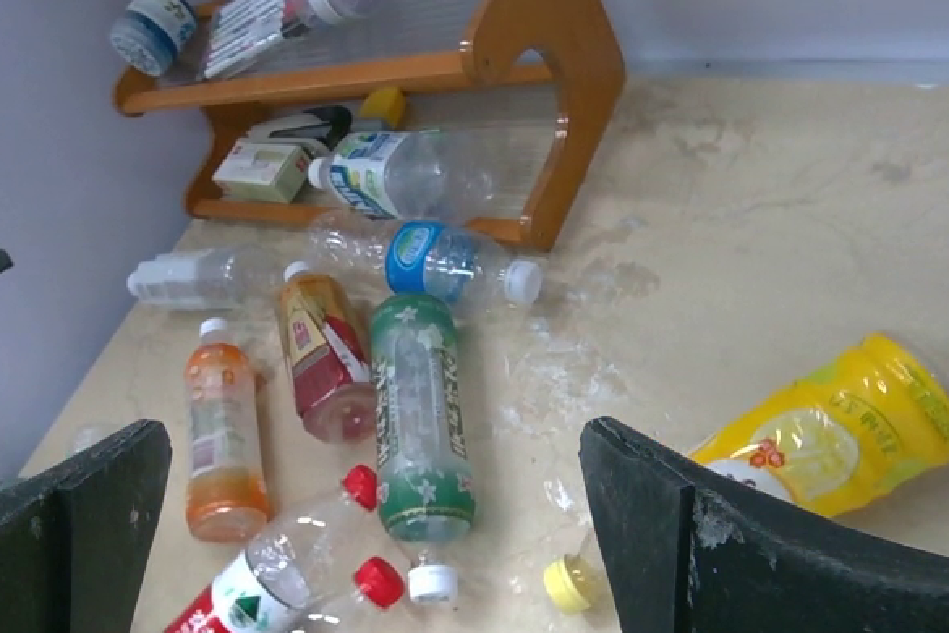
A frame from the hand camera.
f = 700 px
If the camera image is displayed rotated a half-turn, which side, left or right, would the orange bottle near 227,491 be on relative to the yellow bottle near 851,431? Answer: right
From the camera's viewpoint, should the yellow bottle near 851,431 be moved left or right to close the sideways gap to the orange bottle near 227,491? Answer: left
If a sensor reports each object's distance from the lens in meters, which reading would be higher, the orange bottle near 227,491 or the yellow bottle near 851,431? Answer: the orange bottle
Would the orange bottle near 227,491 need a longer hook than the yellow bottle near 851,431 to pull it in to the camera? Answer: yes
